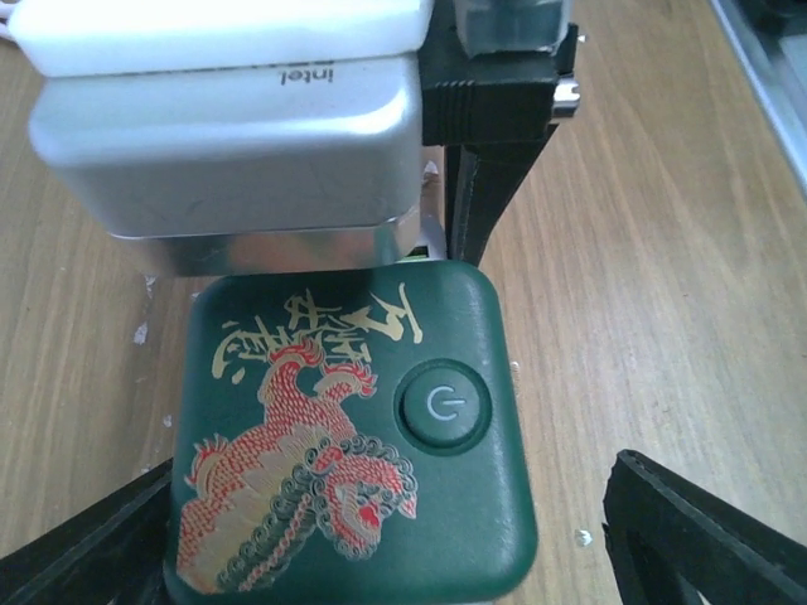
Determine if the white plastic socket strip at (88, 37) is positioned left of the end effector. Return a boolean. true
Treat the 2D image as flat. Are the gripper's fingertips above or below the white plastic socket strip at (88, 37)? below
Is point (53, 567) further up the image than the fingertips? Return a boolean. false
